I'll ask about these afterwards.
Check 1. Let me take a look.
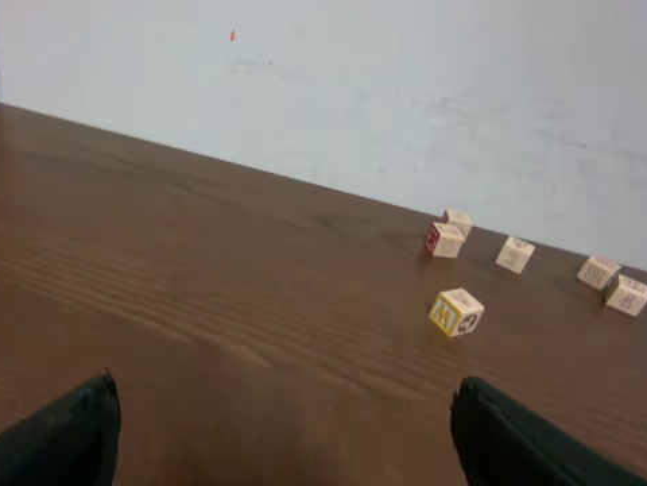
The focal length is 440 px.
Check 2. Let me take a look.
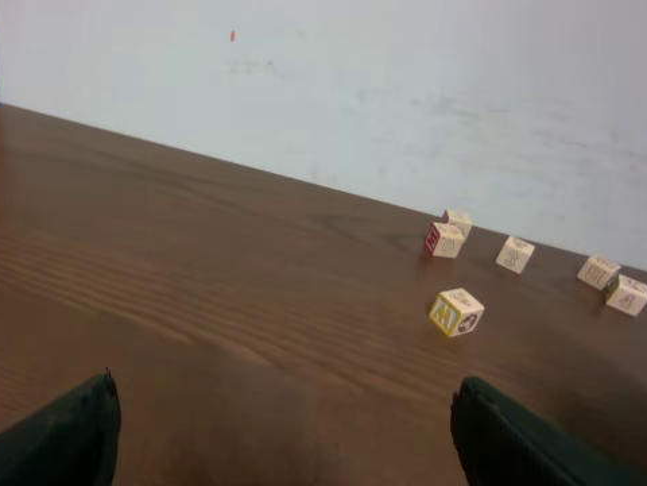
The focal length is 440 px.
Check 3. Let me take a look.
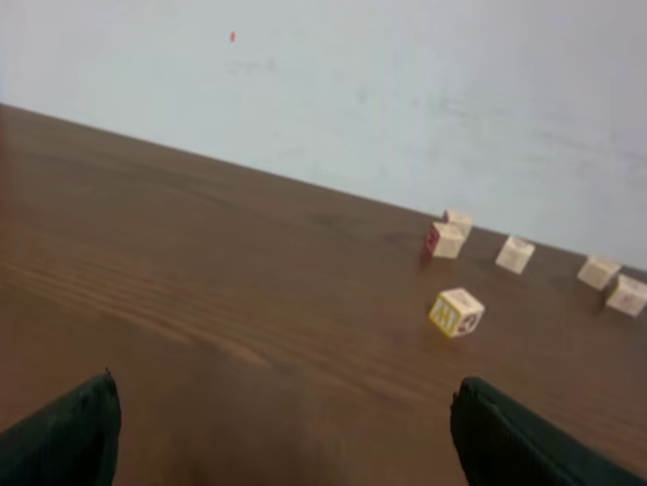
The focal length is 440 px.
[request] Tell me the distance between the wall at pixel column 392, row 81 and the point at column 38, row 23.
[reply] Just about 0.487 m.
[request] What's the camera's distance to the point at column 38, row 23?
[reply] 0.565 m from the camera.
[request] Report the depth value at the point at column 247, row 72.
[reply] I'd estimate 0.565 m.
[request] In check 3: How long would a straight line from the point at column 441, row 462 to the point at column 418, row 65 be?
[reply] It comes to 0.435 m.
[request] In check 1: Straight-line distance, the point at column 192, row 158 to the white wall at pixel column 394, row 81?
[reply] Just about 0.290 m.
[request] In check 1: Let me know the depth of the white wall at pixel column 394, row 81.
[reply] I'd estimate 0.550 m.
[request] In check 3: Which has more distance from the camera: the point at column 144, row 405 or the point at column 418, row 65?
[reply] The point at column 418, row 65 is the more distant one.
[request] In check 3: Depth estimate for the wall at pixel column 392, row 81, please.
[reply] I'd say 0.550 m.
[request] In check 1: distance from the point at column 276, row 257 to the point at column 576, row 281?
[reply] Roughly 0.372 m.
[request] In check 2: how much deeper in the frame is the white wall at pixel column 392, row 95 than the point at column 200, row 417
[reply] It's 0.284 m deeper.
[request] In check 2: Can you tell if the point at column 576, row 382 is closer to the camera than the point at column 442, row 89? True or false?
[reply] true
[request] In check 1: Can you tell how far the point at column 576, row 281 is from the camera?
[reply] Roughly 0.557 m.
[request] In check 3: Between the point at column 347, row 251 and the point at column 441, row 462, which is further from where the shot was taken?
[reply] I think the point at column 347, row 251.
